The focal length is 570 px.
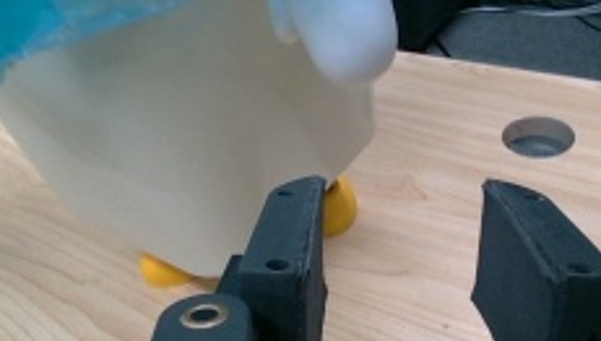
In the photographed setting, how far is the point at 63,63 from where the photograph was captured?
0.653 feet

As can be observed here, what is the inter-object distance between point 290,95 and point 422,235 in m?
0.157

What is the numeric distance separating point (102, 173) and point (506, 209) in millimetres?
193

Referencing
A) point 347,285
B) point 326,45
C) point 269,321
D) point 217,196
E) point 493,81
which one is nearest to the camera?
point 269,321

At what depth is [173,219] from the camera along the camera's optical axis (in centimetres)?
25.1

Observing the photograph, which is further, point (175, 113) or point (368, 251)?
point (368, 251)

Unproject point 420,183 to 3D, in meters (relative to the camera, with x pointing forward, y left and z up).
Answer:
(0.378, -0.082, -0.009)

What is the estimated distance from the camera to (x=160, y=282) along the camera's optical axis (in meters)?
0.357

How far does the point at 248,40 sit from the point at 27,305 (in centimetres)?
26.5

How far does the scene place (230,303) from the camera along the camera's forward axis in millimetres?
72

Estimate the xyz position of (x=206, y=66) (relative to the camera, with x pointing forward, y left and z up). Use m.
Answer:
(0.200, 0.032, 0.036)

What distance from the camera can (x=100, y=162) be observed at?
0.237 meters

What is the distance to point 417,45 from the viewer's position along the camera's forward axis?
171.8 centimetres

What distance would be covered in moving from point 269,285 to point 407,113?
39.0 centimetres

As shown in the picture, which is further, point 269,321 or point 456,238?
point 456,238

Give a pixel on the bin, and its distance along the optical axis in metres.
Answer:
(193,149), 0.221 metres

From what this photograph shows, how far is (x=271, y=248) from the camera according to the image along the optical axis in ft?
0.263

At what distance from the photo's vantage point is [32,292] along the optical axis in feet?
1.251
